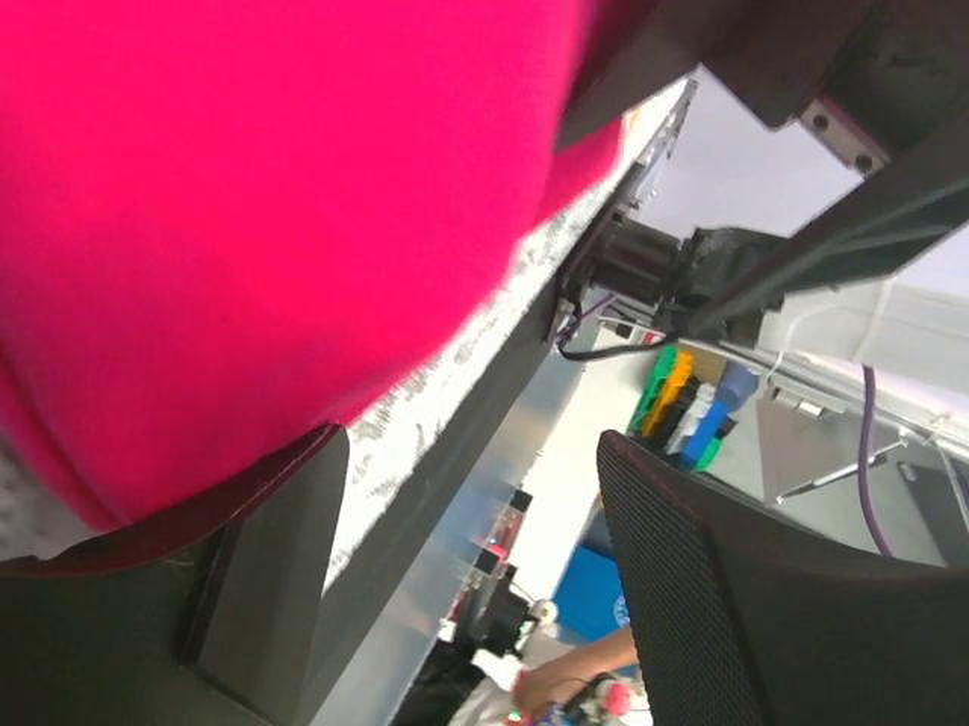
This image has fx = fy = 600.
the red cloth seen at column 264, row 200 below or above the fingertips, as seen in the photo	Above.
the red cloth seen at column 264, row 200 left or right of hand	Left.
